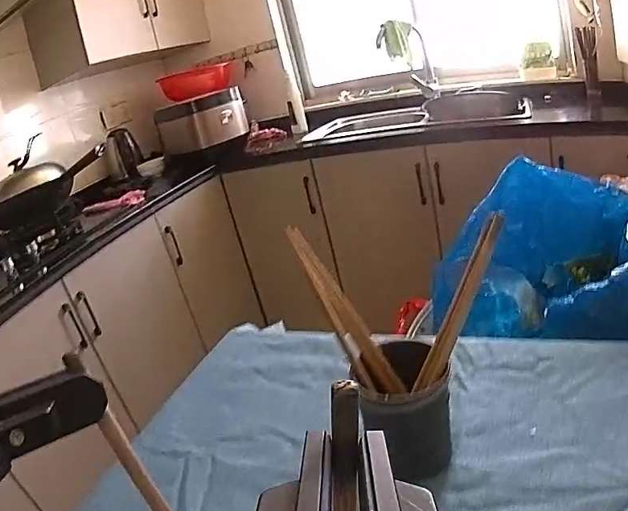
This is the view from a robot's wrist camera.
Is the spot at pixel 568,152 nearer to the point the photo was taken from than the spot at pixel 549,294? No
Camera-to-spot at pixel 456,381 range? 49 centimeters
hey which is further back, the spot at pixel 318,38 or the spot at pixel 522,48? The spot at pixel 318,38
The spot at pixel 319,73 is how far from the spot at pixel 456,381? 185 centimeters
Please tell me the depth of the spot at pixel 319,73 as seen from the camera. 208 centimeters
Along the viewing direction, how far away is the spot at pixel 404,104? 188 centimeters
